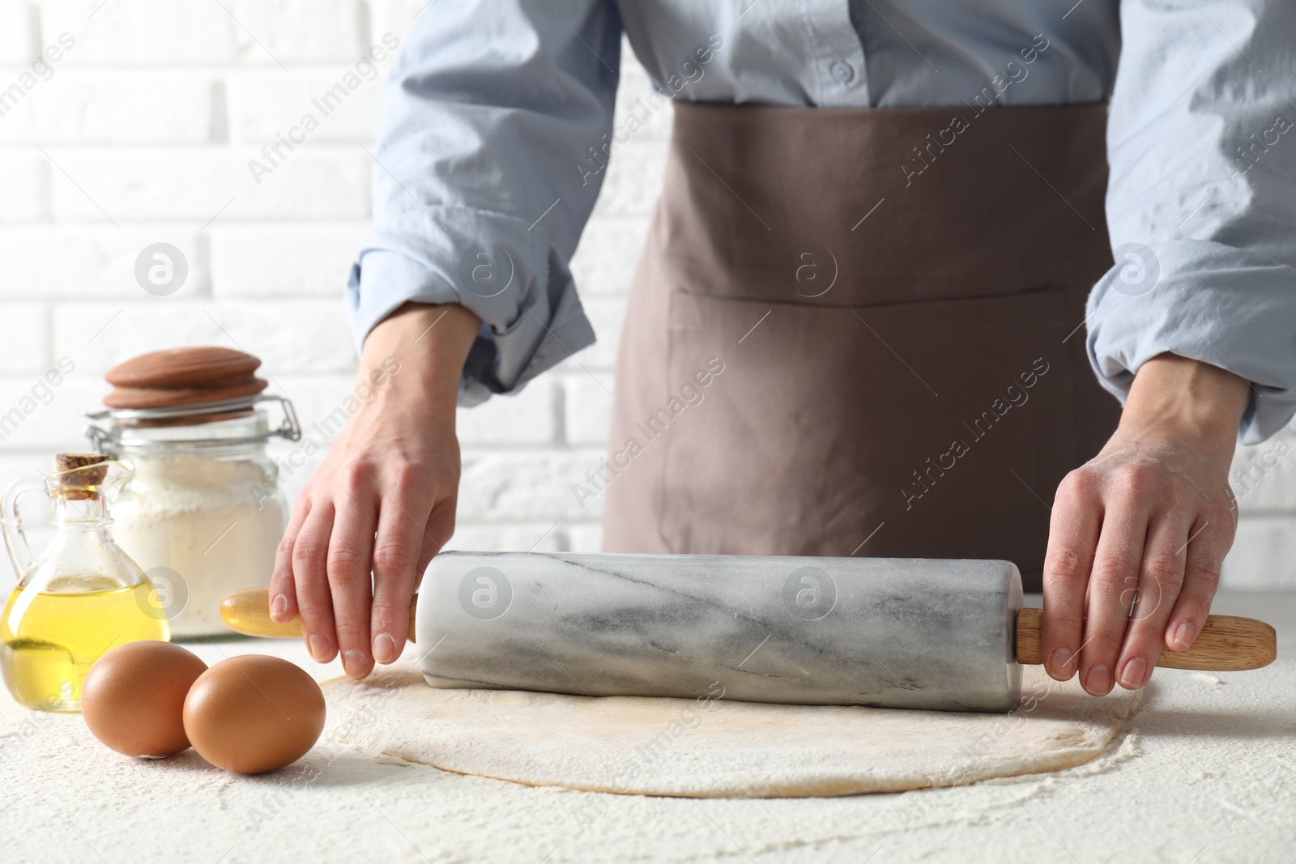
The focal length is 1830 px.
Question: wondering how long the wooden jar lid seen at 183,378 is
Answer: 7.2 cm

Question: wondering how long the marble rolling pin seen at 743,630 is
Answer: 45.0 cm

Question: wondering how long the glass jar with flour seen at 196,477 is
Answer: 14.2 cm

Question: wondering how long the raw dough seen at 713,738 is
Answer: 32.0 cm

Question: 12 cm of clearance, enough for the marble rolling pin seen at 743,630? Answer yes or no.
Answer: Yes

Question: Do you know how wide the brown egg seen at 253,714 is?
Answer: 4.7 cm

Question: Which one is closer to the lens, the brown egg seen at 253,714 or the wooden jar lid seen at 183,378, in this image?
Answer: The brown egg

Question: In this picture, how far from the camera is the raw dough seen at 713,738?
Answer: 75.2 cm

